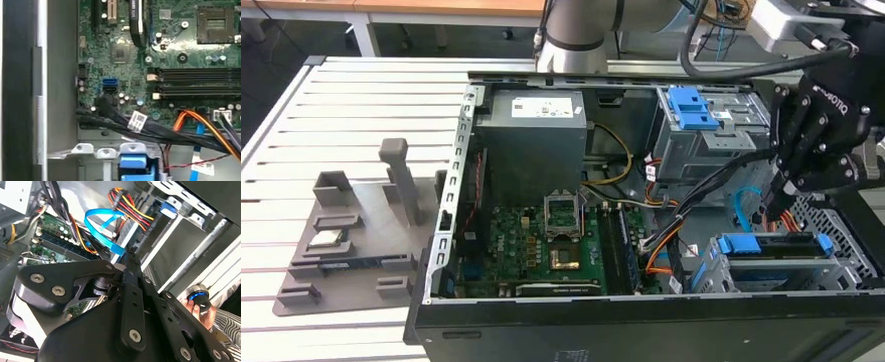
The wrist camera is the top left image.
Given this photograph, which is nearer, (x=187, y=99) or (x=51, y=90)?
(x=51, y=90)

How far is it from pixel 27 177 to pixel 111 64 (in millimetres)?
190

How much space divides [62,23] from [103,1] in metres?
0.07

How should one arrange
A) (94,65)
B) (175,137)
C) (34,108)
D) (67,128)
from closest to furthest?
(34,108), (175,137), (67,128), (94,65)

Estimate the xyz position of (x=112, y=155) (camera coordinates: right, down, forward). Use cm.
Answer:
(-0.5, 4.3, 19.6)

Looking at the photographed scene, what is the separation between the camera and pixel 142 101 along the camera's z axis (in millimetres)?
334

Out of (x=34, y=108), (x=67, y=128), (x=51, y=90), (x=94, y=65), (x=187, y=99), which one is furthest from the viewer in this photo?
(x=94, y=65)

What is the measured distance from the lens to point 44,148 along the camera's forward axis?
19.4cm

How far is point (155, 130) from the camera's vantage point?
0.878ft

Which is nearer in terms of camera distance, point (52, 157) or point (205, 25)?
point (52, 157)

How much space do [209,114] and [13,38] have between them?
0.20 metres

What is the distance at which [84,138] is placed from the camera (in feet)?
1.14

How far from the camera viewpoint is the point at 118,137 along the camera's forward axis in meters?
0.35

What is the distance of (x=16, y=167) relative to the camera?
188 mm

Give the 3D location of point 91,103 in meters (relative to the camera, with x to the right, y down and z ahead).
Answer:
(-0.032, 0.015, 0.346)

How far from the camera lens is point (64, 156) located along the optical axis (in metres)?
0.20

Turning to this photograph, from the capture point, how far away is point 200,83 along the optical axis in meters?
0.33

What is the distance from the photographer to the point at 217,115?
305 millimetres

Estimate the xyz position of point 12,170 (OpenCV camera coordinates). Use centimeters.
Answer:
(-6.7, 5.0, 18.8)

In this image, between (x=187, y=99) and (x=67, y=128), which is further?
(x=187, y=99)

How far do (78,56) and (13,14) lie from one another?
0.15 m

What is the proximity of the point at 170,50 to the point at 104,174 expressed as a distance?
19.0 centimetres

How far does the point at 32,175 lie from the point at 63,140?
0.09 meters
